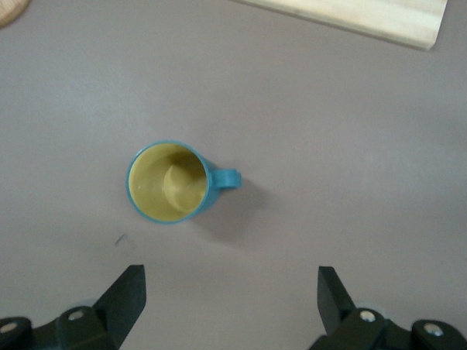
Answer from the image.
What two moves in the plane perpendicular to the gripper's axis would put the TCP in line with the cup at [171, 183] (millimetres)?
left: 91 mm; up: 26 mm
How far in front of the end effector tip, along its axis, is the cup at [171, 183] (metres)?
~0.225 m
